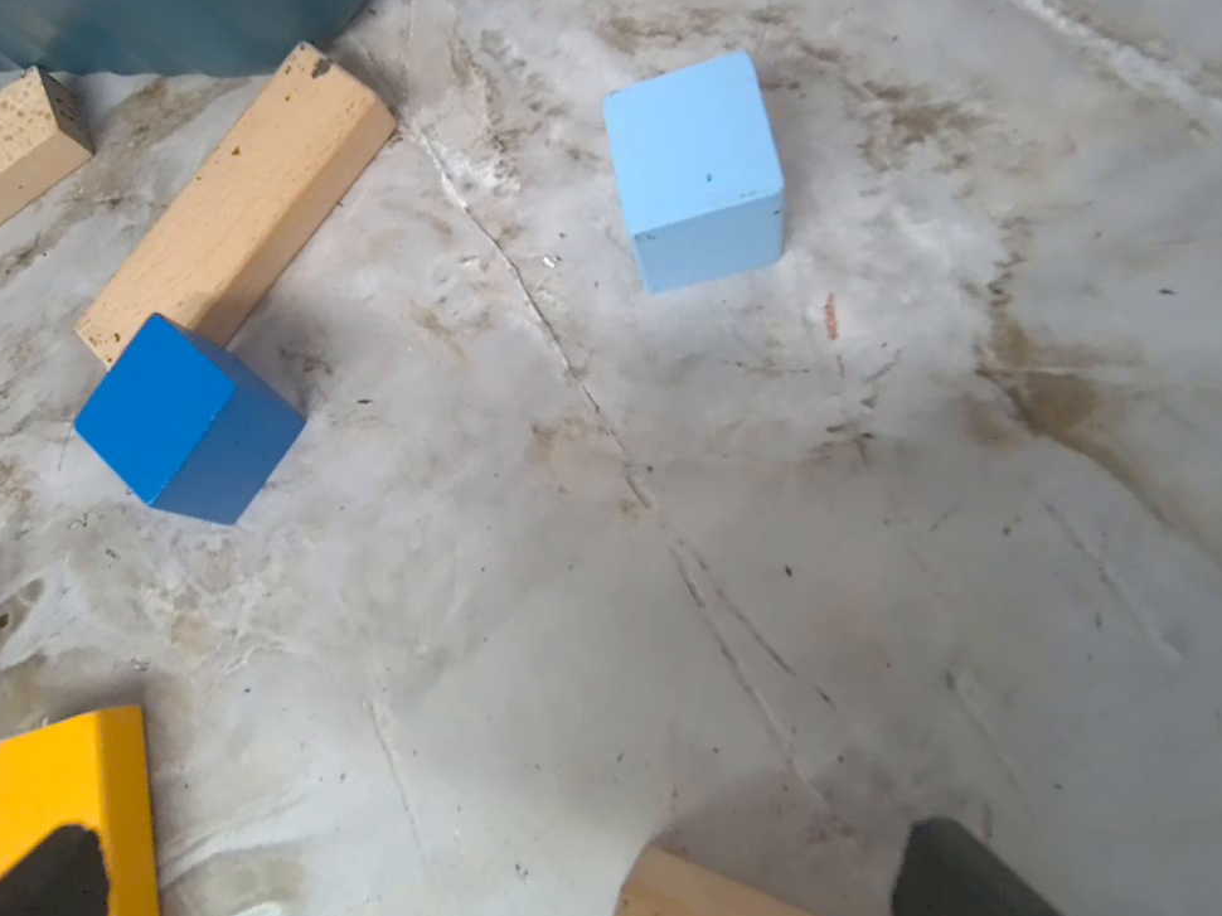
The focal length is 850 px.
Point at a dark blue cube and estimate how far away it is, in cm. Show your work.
Location: (192, 430)
Edges: (109, 370), (264, 483)
Apparent size = sqrt((264 - 109)**2 + (483 - 370)**2) = 192 px
True size ~ 4.0 cm
Distance = focal length * true size / apparent size = 850 * 4.0 / 192 = 17.7 cm
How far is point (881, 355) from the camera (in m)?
0.169
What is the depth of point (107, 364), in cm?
20.4
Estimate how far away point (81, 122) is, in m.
0.247
